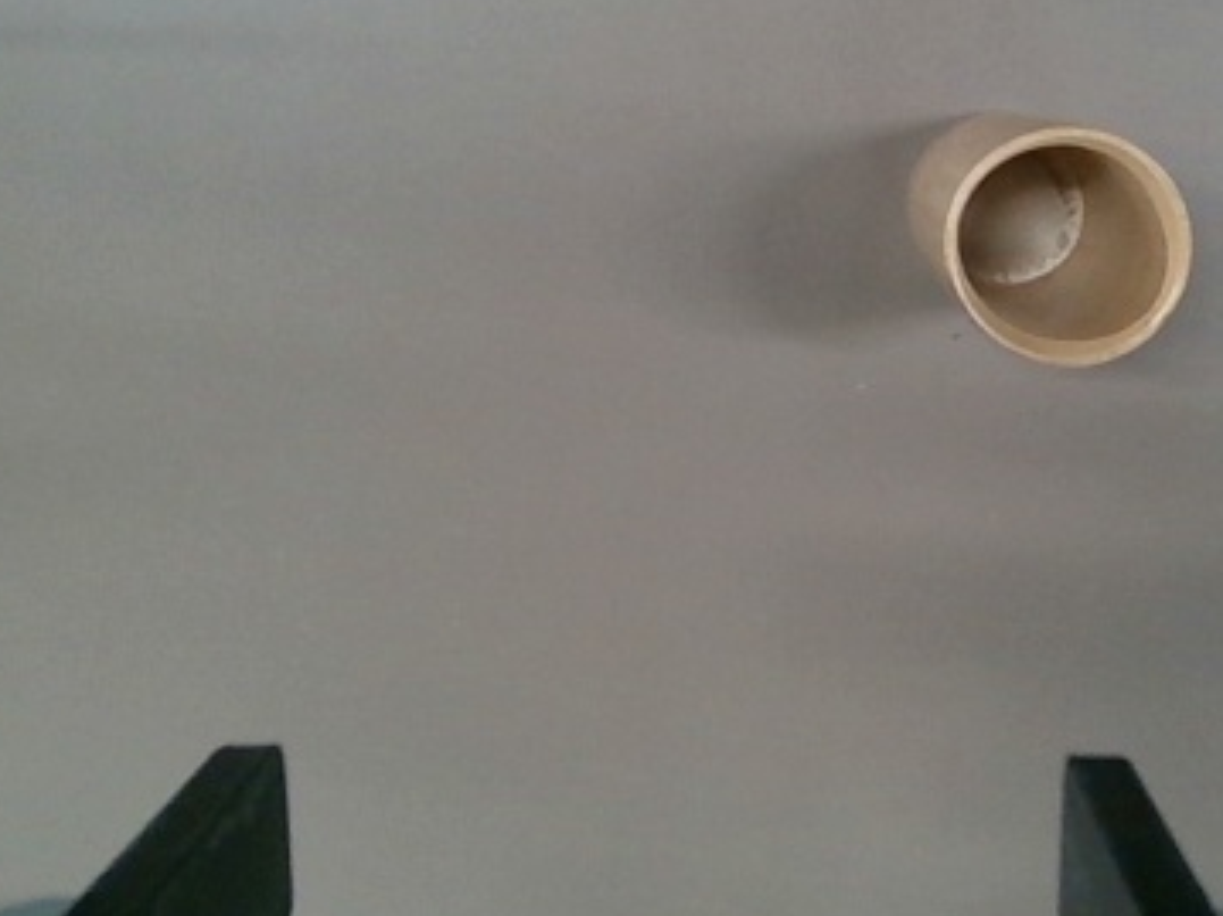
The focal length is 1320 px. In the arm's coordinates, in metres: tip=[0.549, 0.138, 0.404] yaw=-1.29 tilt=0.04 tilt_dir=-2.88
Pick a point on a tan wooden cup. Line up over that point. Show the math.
Tan wooden cup: at (1050, 229)
Spot straight below the gripper: (741, 297)
Error right in the picture ≈ 0.128 m
Error up in the picture ≈ 0.030 m
Picture right, in the arm's axes = (cos(yaw), sin(yaw)) = (cos(-1.29), sin(-1.29)) = (0.277, -0.961)
Picture up, in the arm's axes = (-sin(yaw), cos(yaw)) = (0.961, 0.277)
Move = error right × picture right + error up × picture up = 0.128 × (0.277, -0.961) + 0.030 × (0.961, 0.277) = (0.064, -0.115) m
New position = tip + move = (0.549, 0.138) + (0.064, -0.115) = (0.613, 0.023) m
Length of the move = √(0.064² + (-0.115)²) = 0.132 m
Lined up before the move (within 0.02 m)? 0.132 ≥ 0.02, so no
